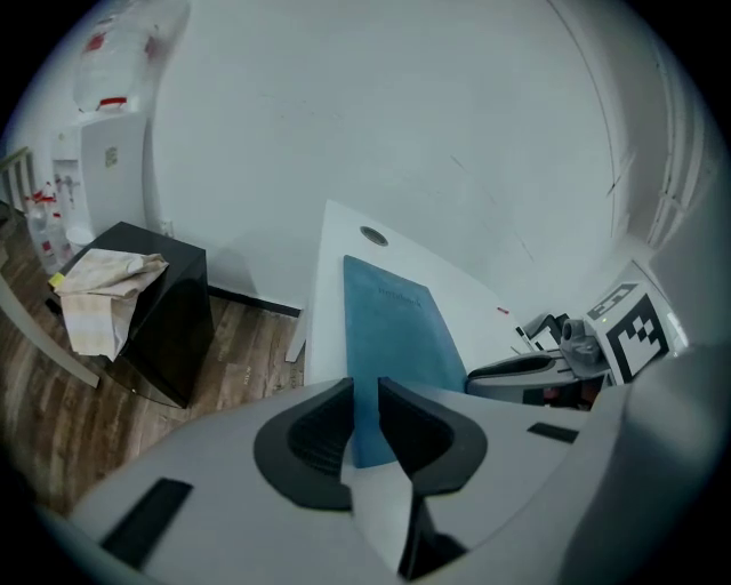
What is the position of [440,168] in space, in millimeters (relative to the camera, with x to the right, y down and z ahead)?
(281, -465, 524)

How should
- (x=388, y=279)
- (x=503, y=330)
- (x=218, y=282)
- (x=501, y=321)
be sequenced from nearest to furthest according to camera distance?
(x=388, y=279), (x=503, y=330), (x=501, y=321), (x=218, y=282)

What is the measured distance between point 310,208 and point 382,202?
0.27 m

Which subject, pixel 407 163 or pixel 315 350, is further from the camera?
pixel 407 163

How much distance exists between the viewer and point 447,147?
47.0cm

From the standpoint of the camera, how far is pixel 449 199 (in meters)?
0.61

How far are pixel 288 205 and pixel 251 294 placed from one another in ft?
1.68

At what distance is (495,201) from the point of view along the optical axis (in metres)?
0.62

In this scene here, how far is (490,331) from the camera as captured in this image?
34.9 centimetres

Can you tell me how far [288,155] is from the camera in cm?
44.1

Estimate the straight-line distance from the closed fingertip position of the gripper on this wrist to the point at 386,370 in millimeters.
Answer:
27

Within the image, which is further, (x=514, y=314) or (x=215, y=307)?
(x=514, y=314)

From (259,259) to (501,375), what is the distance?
854 mm

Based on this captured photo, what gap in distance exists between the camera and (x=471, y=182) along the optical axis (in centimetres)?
56.1

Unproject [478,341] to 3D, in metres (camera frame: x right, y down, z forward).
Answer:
(0.210, 0.087, 0.279)

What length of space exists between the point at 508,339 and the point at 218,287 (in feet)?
4.07

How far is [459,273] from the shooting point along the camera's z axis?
1.821 feet

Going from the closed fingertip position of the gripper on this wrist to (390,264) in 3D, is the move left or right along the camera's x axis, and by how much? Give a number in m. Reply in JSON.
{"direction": "right", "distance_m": 0.037}

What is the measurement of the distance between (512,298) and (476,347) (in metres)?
1.40

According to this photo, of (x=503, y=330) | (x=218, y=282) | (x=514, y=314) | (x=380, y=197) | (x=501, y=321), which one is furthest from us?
(x=514, y=314)

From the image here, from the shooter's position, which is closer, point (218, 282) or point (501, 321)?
point (501, 321)

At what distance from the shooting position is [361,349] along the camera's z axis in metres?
0.14

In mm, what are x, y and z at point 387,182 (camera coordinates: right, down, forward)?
(84, -399, 548)

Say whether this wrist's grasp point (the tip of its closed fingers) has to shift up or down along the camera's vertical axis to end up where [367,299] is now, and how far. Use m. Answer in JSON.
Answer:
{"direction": "up", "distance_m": 0.048}

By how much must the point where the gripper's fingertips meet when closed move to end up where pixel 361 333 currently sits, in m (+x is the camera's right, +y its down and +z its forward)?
(-0.010, -0.020, 0.035)

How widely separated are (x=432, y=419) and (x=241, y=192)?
75.7 centimetres

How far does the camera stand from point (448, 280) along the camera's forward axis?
16.35 inches
